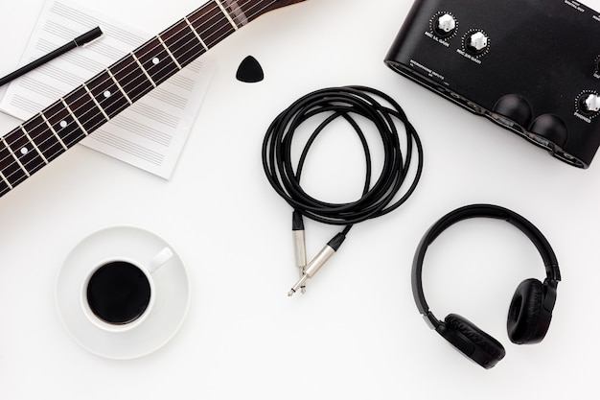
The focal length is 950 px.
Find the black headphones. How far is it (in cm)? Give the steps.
Location: (519, 308)
Endpoints: (475, 204), (504, 354)
Size in pixels = sqrt((504 - 475)^2 + (354 - 204)^2) = 153 px
Actual size: about 16.3 cm
Depth = focal length * actual size / size in pixels = 950 * 16.3 / 153 = 101.2 cm
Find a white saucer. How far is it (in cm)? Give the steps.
Location: (161, 309)
Endpoints: (71, 250), (173, 335)
Size in pixels = sqrt((173 - 71)^2 + (335 - 250)^2) = 133 px
Actual size: about 14.7 cm
Depth = focal length * actual size / size in pixels = 950 * 14.7 / 133 = 105.0 cm
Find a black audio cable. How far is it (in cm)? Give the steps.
Location: (372, 194)
Endpoints: (289, 294), (378, 90)
Size in pixels = sqrt((378 - 289)^2 + (294 - 90)^2) = 223 px
Actual size: about 24.7 cm
Depth = focal length * actual size / size in pixels = 950 * 24.7 / 223 = 105.2 cm
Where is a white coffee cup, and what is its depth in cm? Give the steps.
Location: (121, 292)
Endpoints: (87, 318), (171, 249)
Size in pixels = sqrt((171 - 87)^2 + (318 - 249)^2) = 109 px
Actual size: about 11.5 cm
Depth = focal length * actual size / size in pixels = 950 * 11.5 / 109 = 100.2 cm
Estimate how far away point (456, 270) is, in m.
1.090
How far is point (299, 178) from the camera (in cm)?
107.3
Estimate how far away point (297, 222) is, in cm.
106.2
